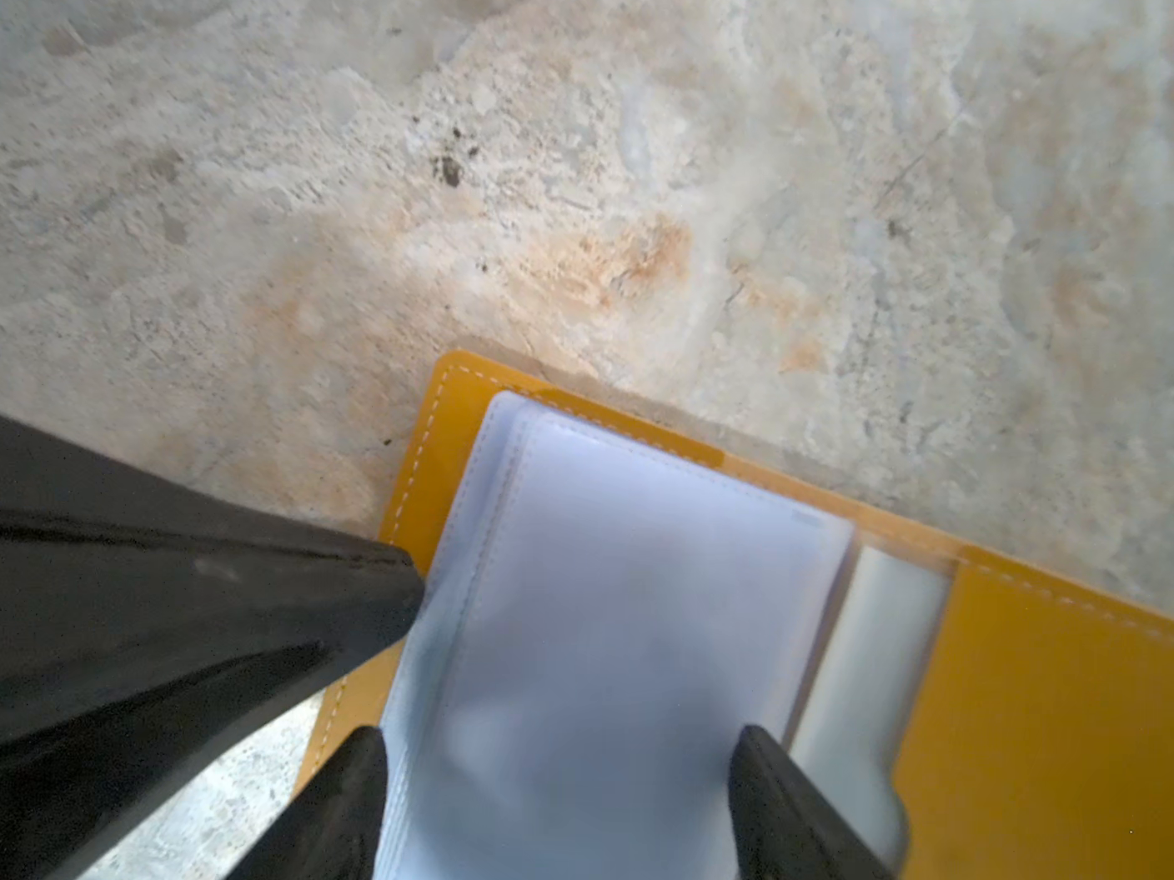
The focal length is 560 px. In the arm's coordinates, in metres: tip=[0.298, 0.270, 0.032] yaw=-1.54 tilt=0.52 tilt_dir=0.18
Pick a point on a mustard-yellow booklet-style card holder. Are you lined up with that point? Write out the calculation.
Mustard-yellow booklet-style card holder: at (1122, 757)
Spot straight below the gripper: (545, 737)
Gap right in the picture ≈ 0.107 m
Gap up in the picture ≈ -0.003 m
Picture right, in the arm's axes = (cos(yaw), sin(yaw)) = (cos(-1.54), sin(-1.54)) = (0.031, -1.000)
Picture up, in the arm's axes = (-sin(yaw), cos(yaw)) = (1.000, 0.031)
Move = gap right * picture right + gap up * picture up = 0.107 * (0.031, -1.000) + (-0.003) * (1.000, 0.031) = (0.000, -0.107) m
Goal = tip + move = (0.298, 0.270) + (0.000, -0.107) = (0.298, 0.163) m
Distance to move = sqrt(0.000^2 + (-0.107)^2) = 0.107 m
Lined up (within 0.02 m)? 0.107 >= 0.02, so no
